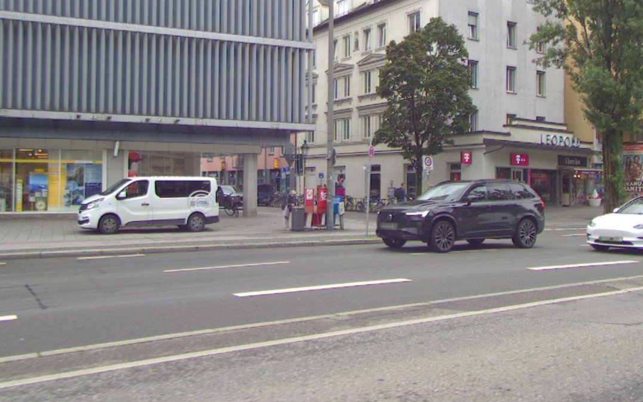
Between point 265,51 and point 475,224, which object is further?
point 265,51

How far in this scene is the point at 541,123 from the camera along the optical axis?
41126 mm

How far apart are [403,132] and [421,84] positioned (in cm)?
350

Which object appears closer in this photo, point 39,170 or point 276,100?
point 39,170

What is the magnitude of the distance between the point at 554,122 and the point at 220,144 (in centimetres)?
2530

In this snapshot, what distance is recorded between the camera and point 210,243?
1498cm

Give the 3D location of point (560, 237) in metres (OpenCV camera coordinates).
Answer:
(7.06, 1.03, 18.00)

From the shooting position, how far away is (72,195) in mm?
27266

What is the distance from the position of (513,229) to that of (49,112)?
752 inches

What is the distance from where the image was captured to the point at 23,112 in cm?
2368

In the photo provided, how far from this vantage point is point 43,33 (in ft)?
80.8

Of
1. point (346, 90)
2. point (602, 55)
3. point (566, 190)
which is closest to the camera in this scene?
point (602, 55)

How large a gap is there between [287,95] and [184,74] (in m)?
5.15

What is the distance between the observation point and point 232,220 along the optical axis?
2453cm

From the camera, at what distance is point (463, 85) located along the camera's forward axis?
116 ft

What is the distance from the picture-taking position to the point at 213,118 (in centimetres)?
2719

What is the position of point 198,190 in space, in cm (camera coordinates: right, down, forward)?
(-452, -37, 2117)

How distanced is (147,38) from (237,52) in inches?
167

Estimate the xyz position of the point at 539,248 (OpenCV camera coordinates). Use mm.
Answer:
(5158, 1082, 14417)

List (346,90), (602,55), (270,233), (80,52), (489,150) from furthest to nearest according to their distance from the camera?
(346,90) → (489,150) → (602,55) → (80,52) → (270,233)

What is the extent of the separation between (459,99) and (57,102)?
21185 mm

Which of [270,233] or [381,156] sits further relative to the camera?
[381,156]

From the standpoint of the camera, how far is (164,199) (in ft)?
67.3
